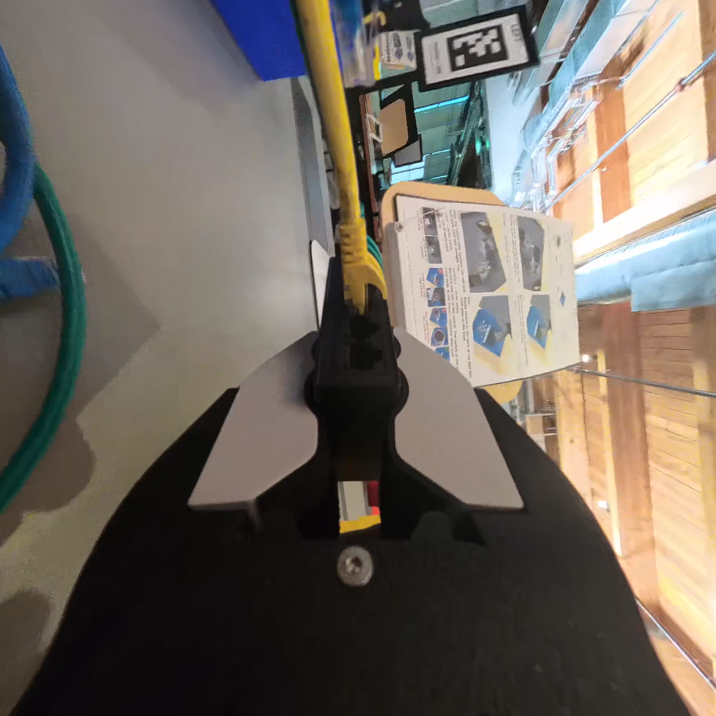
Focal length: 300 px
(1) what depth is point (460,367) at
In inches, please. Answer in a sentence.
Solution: Point (460,367) appears at a camera distance of 17.9 inches.
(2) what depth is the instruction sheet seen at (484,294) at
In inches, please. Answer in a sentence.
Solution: The instruction sheet seen at (484,294) appears at a camera distance of 18.5 inches.
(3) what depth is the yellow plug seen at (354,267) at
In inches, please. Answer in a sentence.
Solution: The yellow plug seen at (354,267) appears at a camera distance of 3.8 inches.
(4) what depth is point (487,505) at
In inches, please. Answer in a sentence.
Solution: Point (487,505) appears at a camera distance of 2.4 inches.
